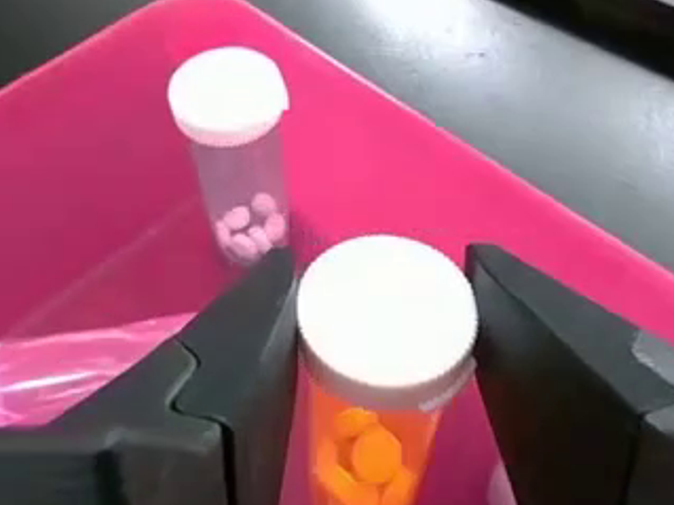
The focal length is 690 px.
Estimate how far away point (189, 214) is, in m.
0.22
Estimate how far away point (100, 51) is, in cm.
16.8
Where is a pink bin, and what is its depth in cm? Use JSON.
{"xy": [17, 229], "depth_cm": 16.9}
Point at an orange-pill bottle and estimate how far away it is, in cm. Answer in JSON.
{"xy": [387, 320], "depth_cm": 9.1}
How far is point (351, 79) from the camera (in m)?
0.16
